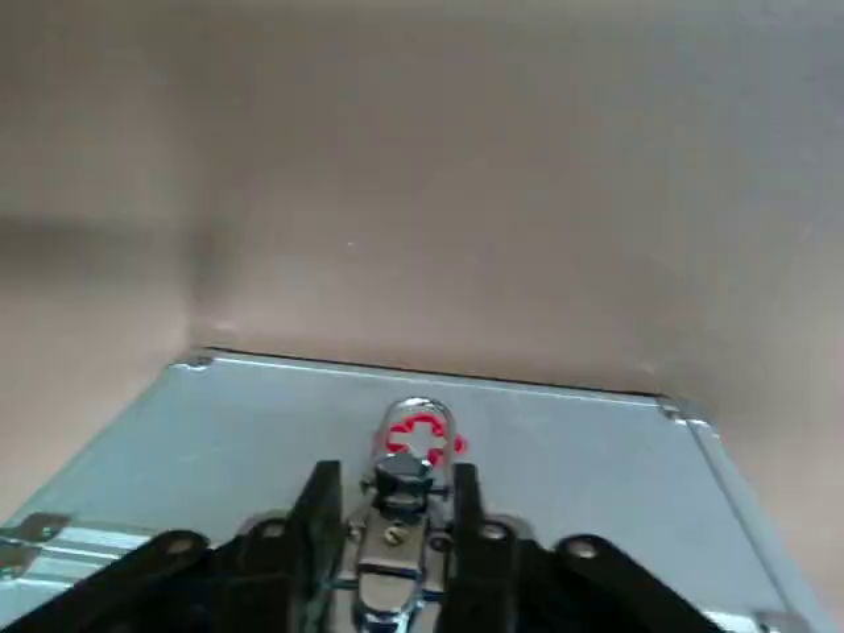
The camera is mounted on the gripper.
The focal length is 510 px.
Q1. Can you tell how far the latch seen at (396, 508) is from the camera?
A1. 14.7 cm

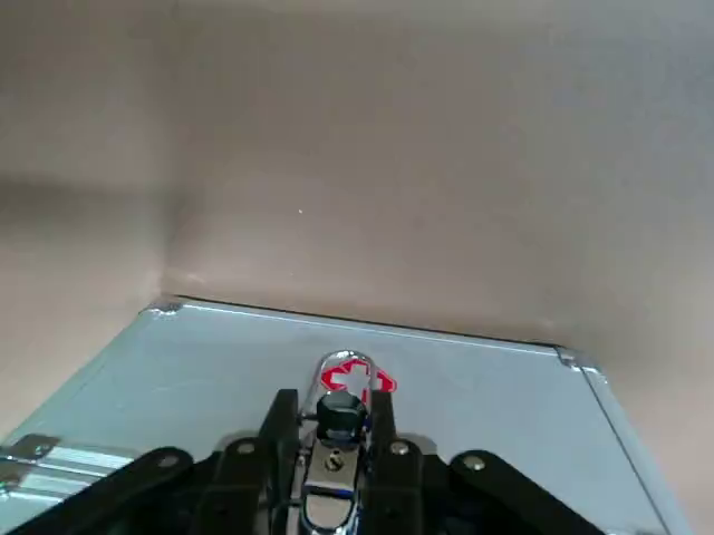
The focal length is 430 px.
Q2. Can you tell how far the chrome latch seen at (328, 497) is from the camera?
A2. 12.8 cm

